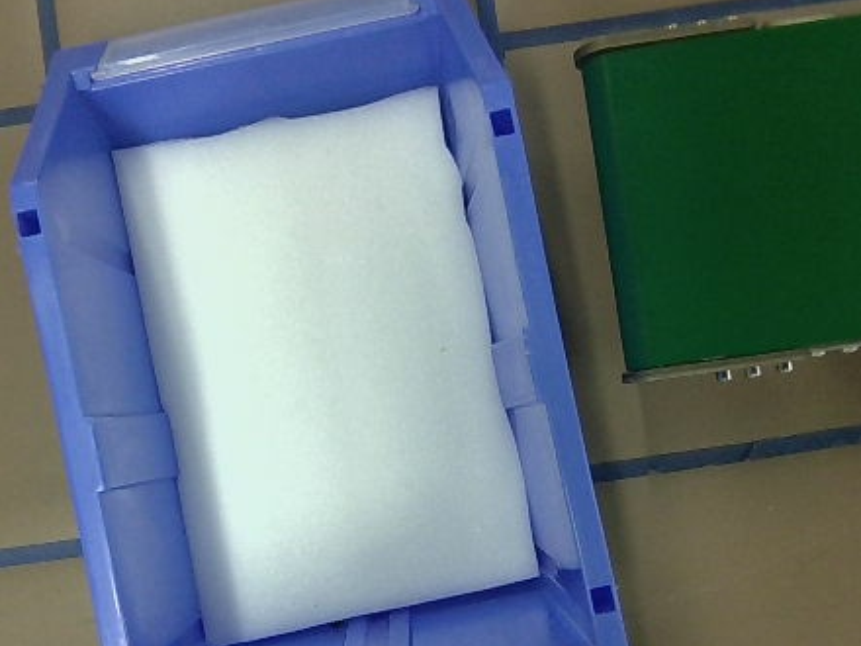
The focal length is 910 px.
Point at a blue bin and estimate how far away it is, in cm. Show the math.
Position in the image: (550, 631)
Opposite edges: (56, 417), (555, 317)
Size in the image = sqrt((555 - 56)^2 + (417 - 317)^2) = 509 px
True size ≈ 20.1 cm
Distance from the camera = focal length * true size / size in the image = 910 * 20.1 / 509 = 35.9 cm
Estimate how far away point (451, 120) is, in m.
0.457
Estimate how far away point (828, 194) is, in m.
0.416
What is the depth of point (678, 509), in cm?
48.7
